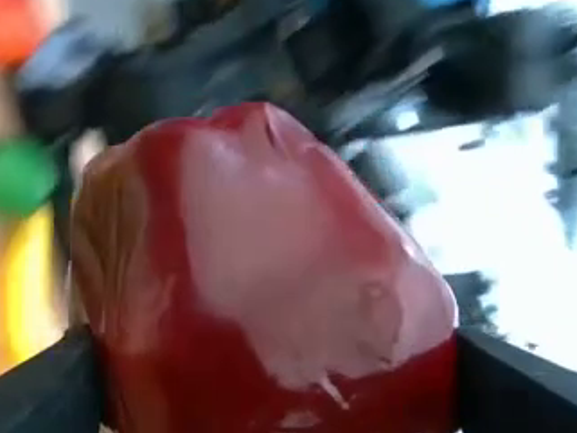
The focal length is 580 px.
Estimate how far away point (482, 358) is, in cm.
9.2
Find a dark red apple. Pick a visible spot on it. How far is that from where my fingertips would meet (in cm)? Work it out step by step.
Where the fingertips would meet: at (270, 360), depth ≈ 11.0 cm
Dark red apple: at (257, 326), depth ≈ 8.3 cm
Ahead = object depth − fingertip depth = 8.3 − 11.0 = -2.7 cm
Right of the fingertips ≈ -0.4 cm
Down from the fingertips ≈ -0.9 cm
Distance = √(ahead² + right² + down²) = √((-2.7)² + (-0.4)² + (-0.9)²) = 2.9 cm
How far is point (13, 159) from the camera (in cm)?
46.5
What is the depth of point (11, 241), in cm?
52.1
